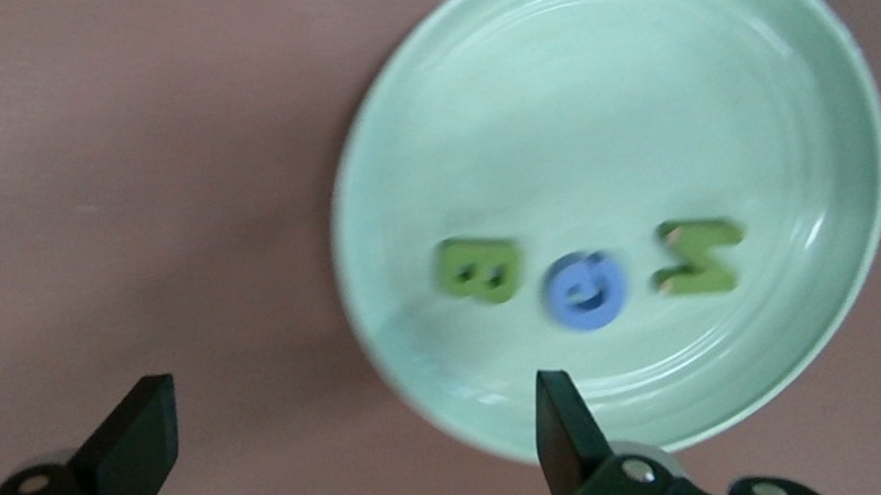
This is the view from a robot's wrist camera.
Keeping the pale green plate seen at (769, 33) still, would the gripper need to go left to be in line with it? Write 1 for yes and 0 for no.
0
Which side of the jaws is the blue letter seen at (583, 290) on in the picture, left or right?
Right
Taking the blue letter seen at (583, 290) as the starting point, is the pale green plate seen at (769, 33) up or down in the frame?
Up
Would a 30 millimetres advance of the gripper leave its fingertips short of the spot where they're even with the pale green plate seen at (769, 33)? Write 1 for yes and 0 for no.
1
